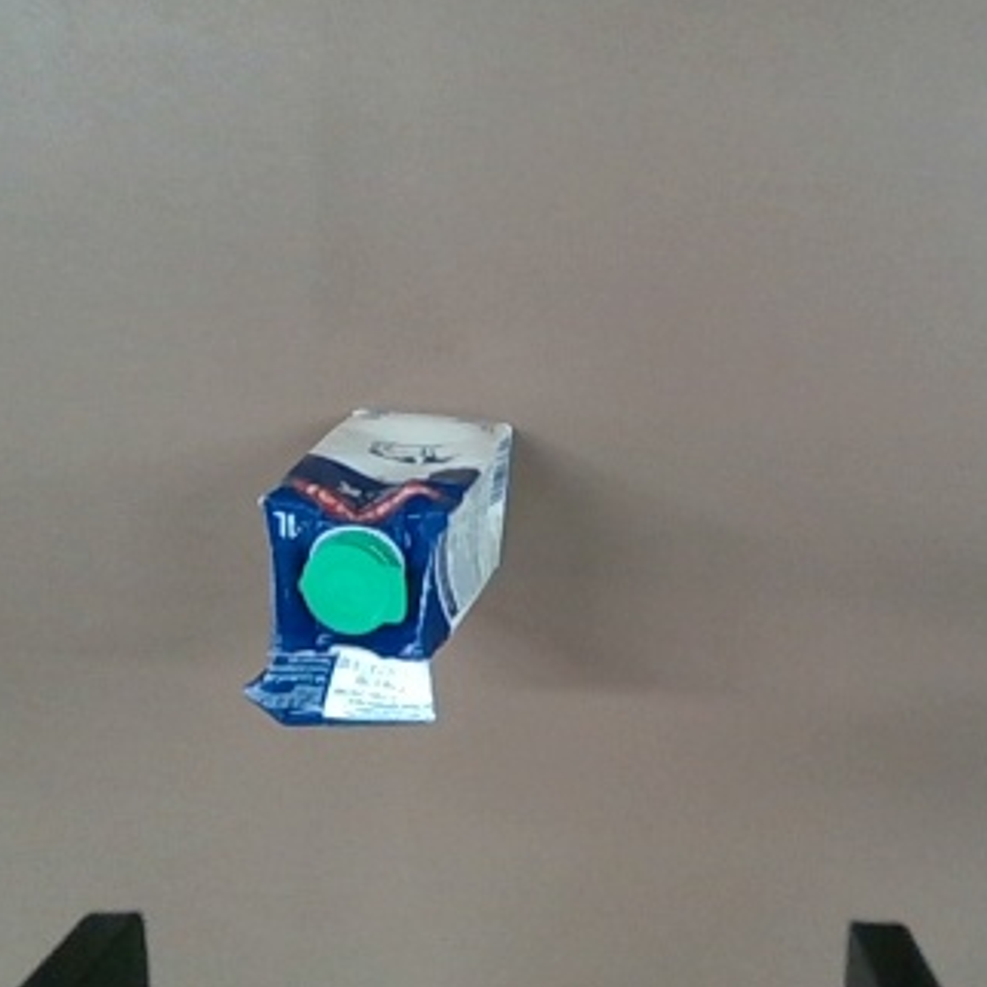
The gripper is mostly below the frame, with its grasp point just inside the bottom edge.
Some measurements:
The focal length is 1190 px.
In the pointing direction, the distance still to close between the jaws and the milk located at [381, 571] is 21.0 cm.
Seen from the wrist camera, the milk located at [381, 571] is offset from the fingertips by 5.1 cm left.
